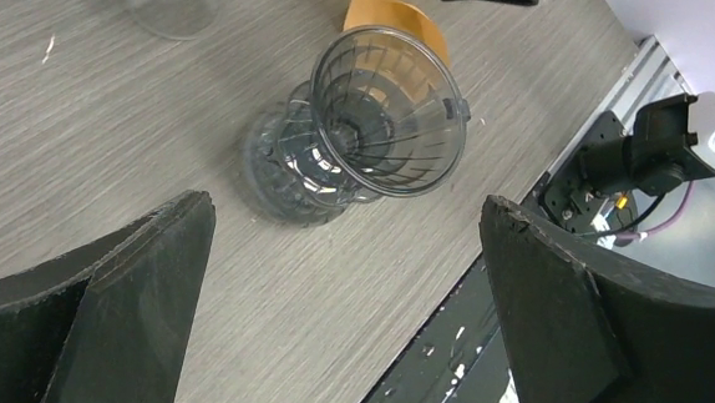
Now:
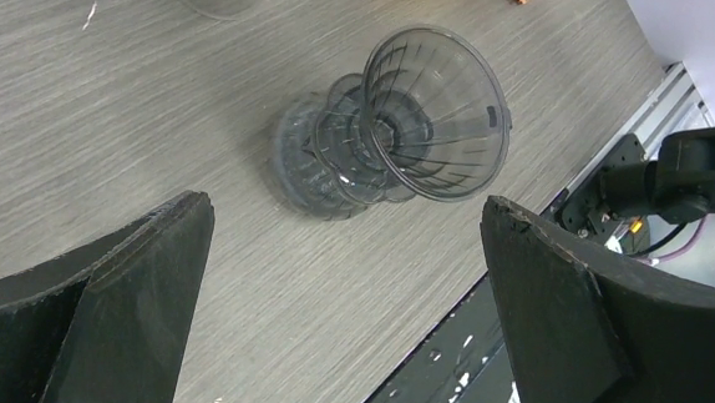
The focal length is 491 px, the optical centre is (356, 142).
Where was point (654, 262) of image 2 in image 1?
[643, 236]
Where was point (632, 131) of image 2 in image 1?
[609, 108]
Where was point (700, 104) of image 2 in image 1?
[676, 74]
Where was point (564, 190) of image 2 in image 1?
[546, 173]
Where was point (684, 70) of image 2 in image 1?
[657, 43]
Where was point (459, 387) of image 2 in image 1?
[455, 379]
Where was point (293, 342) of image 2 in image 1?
[282, 351]
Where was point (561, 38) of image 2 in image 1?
[528, 23]
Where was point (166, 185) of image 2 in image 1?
[140, 208]
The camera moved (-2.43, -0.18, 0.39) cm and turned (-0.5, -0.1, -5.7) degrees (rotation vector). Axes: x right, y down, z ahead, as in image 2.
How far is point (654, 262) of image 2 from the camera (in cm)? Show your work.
Match in image 1: (643, 236)
Lens distortion: small
Without the rotation = (643, 236) rotated by (0.5, 0.1, 5.7) degrees = (633, 260)
Parallax in x = 633 - 654 = -21 px
Pixels from centre = 633 - 356 = 277 px
Depth = (focal length · move right - pixels from centre · move ahead) / parallax = (491 · (-2.43) - 277 · 0.39) / (-21) = (-1193.13 - 108.03) / (-21) = -1301.16 / (-21) = 62.0 cm
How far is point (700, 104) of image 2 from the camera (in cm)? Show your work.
Match in image 1: (676, 74)
Lens distortion: small
Without the rotation = (676, 74) rotated by (0.5, 0.1, 5.7) degrees = (683, 102)
Parallax in x = 683 - 700 = -17 px
Pixels from centre = 683 - 356 = 327 px
Depth = (focal length · move right - pixels from centre · move ahead) / parallax = (491 · (-2.43) - 327 · 0.39) / (-17) = (-1193.13 - 127.53) / (-17) = -1320.66 / (-17) = 77.7 cm
